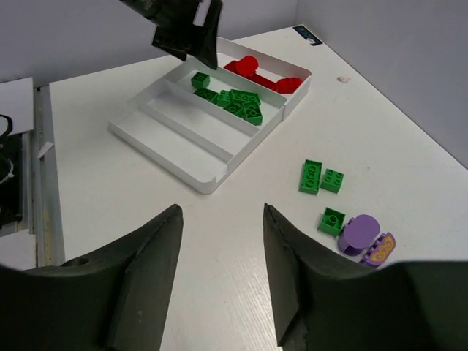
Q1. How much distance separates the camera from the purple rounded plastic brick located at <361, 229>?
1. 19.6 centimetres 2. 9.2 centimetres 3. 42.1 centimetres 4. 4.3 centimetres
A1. 3. 42.1 centimetres

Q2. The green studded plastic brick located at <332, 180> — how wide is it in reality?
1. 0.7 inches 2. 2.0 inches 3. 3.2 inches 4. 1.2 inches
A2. 4. 1.2 inches

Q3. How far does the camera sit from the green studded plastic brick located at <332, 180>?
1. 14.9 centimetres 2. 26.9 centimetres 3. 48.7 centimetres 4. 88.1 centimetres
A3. 3. 48.7 centimetres

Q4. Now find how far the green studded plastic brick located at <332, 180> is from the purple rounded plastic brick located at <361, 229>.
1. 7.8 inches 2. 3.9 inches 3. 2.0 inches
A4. 2. 3.9 inches

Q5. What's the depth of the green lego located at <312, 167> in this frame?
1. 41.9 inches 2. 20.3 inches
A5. 2. 20.3 inches

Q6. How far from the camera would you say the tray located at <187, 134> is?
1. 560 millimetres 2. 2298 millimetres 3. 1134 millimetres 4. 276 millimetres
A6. 1. 560 millimetres

